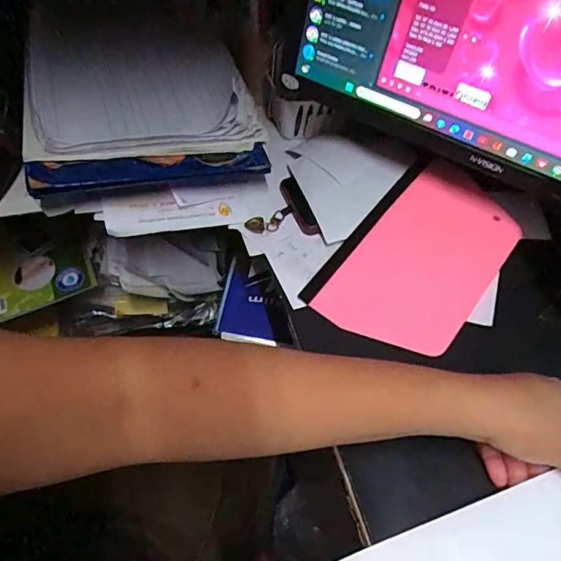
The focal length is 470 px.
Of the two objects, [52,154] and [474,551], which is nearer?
[474,551]

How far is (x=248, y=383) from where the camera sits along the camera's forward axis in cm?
26.8

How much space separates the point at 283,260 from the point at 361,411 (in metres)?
0.206

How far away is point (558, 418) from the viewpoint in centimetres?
30.3

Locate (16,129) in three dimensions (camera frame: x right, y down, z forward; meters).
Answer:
(-0.316, -0.181, 0.565)

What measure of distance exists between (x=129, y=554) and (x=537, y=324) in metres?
0.414

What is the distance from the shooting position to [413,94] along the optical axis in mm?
436

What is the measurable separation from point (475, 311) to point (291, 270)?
0.567 ft

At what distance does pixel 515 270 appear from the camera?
45.8 cm

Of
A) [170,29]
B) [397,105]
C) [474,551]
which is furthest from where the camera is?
[397,105]

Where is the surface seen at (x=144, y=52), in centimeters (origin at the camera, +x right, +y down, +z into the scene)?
(-11.6, -19.5, 40.4)

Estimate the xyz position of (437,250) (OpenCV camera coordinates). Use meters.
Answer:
(0.153, -0.030, 0.457)

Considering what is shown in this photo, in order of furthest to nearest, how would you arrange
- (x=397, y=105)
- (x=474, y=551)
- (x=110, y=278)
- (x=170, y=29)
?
1. (x=110, y=278)
2. (x=397, y=105)
3. (x=170, y=29)
4. (x=474, y=551)

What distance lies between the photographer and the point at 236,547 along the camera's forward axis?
51.1cm

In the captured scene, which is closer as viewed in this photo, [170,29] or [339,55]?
[170,29]

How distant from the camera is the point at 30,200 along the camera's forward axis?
469 millimetres

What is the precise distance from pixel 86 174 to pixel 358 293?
281 mm

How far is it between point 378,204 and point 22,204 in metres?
0.356

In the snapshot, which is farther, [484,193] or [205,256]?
[205,256]

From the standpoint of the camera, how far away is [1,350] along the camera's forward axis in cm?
23.8

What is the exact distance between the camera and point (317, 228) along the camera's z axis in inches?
18.59

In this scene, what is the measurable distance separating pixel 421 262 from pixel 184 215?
0.237 m

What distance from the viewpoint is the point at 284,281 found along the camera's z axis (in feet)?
1.440
